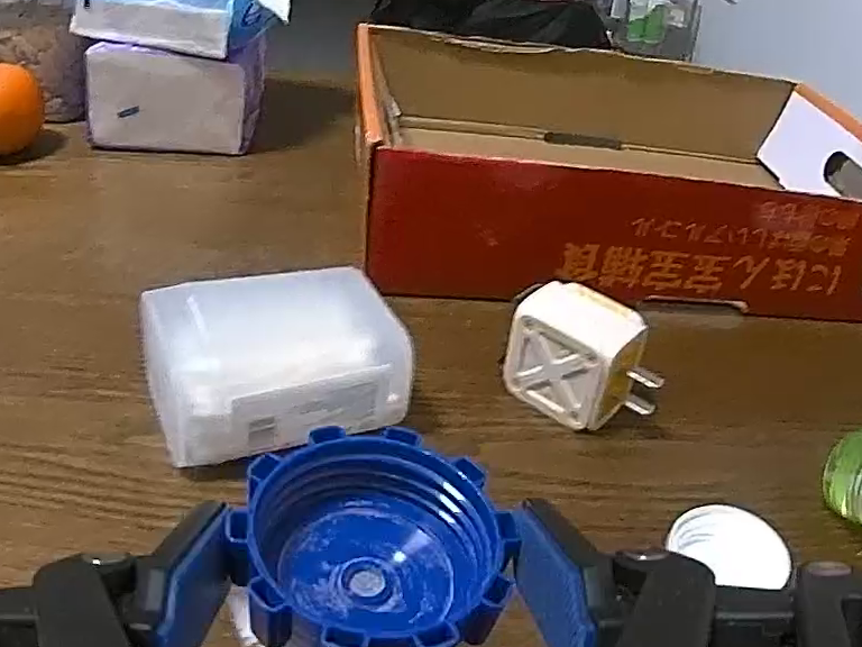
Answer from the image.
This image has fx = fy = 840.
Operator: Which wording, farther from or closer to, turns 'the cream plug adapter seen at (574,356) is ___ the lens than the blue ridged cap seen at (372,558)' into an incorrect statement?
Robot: Closer to
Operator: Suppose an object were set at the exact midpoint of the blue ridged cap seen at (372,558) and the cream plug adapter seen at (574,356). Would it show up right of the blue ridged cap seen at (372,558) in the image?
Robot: Yes
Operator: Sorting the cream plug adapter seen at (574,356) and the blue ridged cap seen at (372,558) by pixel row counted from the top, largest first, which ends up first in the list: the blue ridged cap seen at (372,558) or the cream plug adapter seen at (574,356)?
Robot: The blue ridged cap
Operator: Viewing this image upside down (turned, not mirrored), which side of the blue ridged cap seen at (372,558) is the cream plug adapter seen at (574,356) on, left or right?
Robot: Left
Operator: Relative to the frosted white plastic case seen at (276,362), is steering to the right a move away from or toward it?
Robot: Away from
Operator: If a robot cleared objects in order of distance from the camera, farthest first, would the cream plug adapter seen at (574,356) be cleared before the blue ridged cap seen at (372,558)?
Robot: Yes
